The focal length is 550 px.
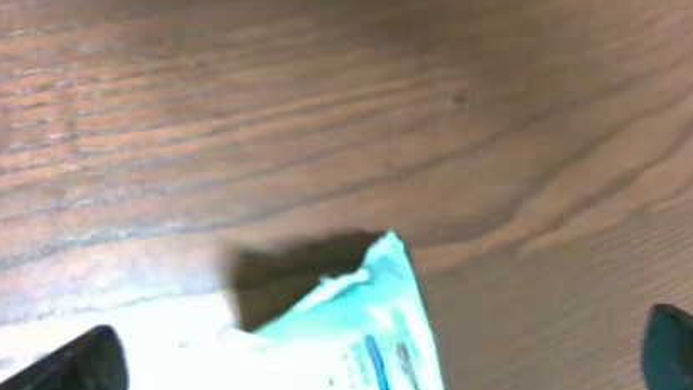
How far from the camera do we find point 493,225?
24.5cm

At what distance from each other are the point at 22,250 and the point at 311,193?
0.339 feet

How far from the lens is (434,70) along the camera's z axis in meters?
0.229

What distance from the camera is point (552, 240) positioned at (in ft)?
0.836

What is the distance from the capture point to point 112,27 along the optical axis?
7.61 inches

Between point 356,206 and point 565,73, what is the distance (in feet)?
0.384

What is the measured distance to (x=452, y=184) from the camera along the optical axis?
9.34 inches

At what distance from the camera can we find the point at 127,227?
0.203 meters

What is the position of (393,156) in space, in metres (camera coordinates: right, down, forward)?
(0.020, -0.016, 0.228)

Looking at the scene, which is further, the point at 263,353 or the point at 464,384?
the point at 464,384

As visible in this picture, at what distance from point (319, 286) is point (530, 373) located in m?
0.114

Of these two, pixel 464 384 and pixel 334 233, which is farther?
pixel 464 384

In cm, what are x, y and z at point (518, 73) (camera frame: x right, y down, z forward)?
(7.8, -5.5, 24.0)

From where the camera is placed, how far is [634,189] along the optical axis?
26.5 cm

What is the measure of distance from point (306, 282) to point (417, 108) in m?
0.085

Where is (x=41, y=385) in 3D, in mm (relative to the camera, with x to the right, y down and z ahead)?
(-41, 26, 77)

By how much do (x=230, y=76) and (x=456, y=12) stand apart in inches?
3.91

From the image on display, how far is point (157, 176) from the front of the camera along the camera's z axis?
0.669ft

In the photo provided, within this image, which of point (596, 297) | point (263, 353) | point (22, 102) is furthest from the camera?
point (596, 297)

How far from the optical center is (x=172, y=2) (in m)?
0.198

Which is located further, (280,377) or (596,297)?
(596,297)

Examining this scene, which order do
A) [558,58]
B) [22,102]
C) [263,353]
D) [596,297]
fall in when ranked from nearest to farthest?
[22,102] < [263,353] < [558,58] < [596,297]

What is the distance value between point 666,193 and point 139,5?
0.258 m
